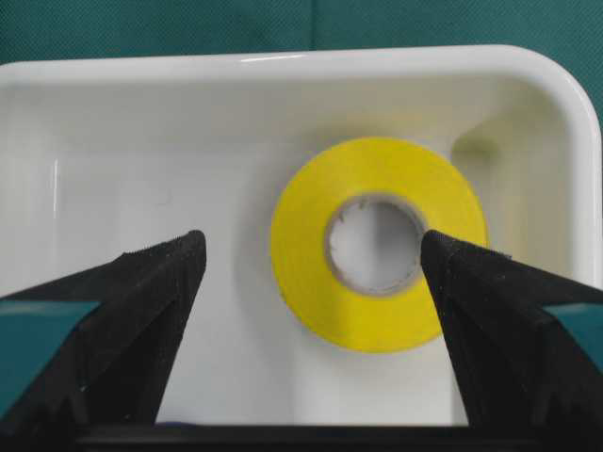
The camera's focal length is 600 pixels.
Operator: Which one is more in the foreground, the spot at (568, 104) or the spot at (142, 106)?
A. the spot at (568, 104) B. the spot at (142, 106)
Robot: A.
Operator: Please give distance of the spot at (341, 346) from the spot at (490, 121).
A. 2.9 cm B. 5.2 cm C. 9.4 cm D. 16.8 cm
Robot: C.
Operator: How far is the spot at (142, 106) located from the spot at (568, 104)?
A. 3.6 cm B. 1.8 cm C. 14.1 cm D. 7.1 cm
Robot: C.
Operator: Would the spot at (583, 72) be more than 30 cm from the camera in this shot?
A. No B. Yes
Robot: A.
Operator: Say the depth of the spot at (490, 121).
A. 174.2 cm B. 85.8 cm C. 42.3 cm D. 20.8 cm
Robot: D.
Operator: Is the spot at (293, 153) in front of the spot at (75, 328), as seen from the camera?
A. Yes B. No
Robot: B.
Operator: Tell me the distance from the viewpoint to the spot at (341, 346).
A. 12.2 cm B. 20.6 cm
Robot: B.
